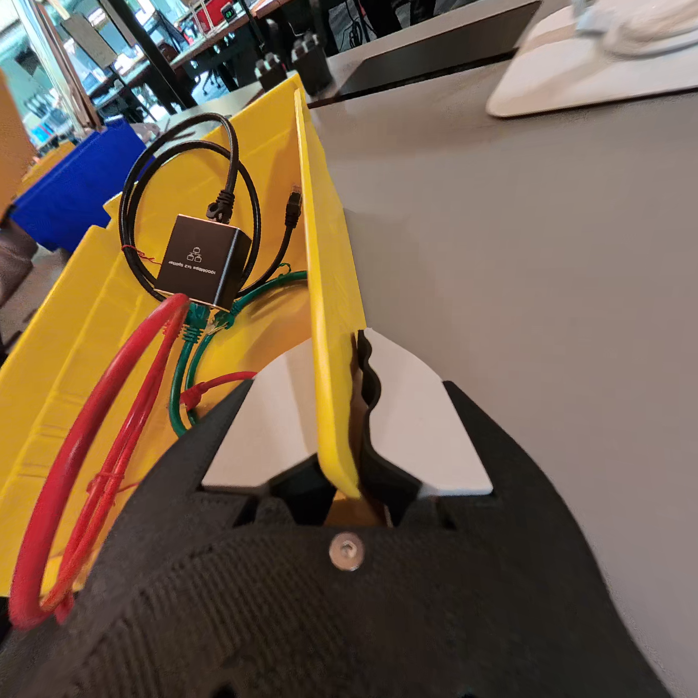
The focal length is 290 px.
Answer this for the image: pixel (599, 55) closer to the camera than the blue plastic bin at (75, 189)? Yes
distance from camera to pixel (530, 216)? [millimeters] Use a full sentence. Pixel (530, 216) appears at a camera distance of 195mm.
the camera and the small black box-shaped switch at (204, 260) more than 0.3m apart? No
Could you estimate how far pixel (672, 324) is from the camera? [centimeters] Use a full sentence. The camera is separated from pixel (672, 324) by 13.4cm.
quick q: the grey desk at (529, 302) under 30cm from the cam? Yes
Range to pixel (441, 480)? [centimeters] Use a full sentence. From the viewpoint of this photo, pixel (441, 480) is 6.7cm away.
